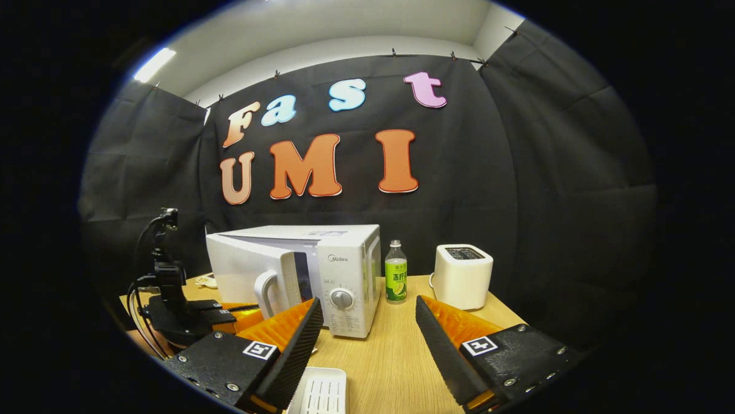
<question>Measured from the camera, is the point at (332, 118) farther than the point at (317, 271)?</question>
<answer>Yes.</answer>
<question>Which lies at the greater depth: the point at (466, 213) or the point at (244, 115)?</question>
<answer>The point at (244, 115).</answer>
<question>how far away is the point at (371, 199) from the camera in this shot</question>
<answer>768 millimeters.</answer>
